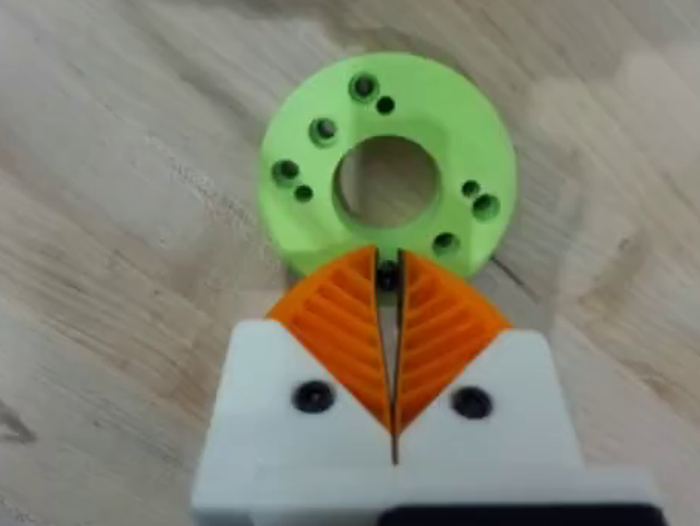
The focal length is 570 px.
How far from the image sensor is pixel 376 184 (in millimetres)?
210

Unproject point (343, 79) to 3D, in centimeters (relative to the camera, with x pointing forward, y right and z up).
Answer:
(19.4, -0.2, 6.3)

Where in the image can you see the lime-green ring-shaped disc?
(388,163)

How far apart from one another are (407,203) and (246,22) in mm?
84

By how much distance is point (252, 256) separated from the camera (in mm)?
223

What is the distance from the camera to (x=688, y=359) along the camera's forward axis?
23.5 cm

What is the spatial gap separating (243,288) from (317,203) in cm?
5.2

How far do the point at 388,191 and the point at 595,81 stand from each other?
0.280 ft

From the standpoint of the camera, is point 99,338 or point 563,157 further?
point 99,338

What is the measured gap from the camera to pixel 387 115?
197mm

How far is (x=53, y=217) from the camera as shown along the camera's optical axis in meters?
0.219

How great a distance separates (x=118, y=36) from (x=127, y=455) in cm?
17.2

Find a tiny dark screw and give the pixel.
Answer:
(388,277)

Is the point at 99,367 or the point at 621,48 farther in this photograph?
the point at 99,367

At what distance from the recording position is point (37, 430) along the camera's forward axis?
24.9 centimetres

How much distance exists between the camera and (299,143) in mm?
195

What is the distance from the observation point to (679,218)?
0.708 feet

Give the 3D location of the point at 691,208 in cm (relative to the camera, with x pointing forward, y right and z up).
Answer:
(21.4, 13.4, 2.2)

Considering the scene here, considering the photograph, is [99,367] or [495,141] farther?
[99,367]
